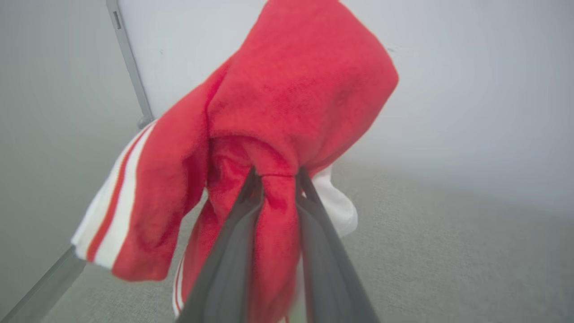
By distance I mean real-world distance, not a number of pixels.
How far apart, point to point, are pixel (471,41) and pixel (474,268)?
Answer:
35.2 cm
How far apart, point to point, are pixel (502,138) and pixel (167,59)?
Answer:
79.2 cm
How far apart, point to point, are pixel (450,31) and pixel (213,20)?
Answer:
46.1 cm
Distance of pixel (450,31) from the lens?
Answer:
35.3 cm
